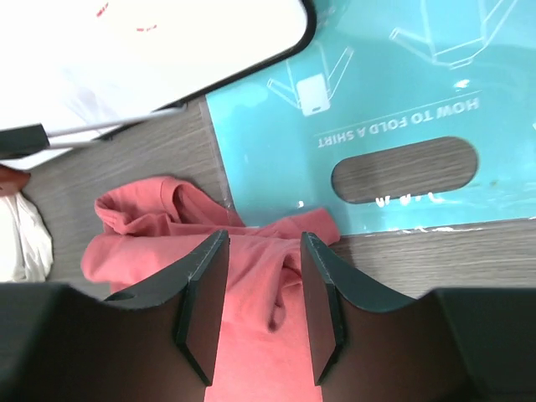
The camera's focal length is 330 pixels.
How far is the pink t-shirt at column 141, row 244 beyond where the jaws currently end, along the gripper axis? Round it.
6 centimetres
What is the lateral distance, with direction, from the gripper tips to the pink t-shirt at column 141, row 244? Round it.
left by 10 centimetres
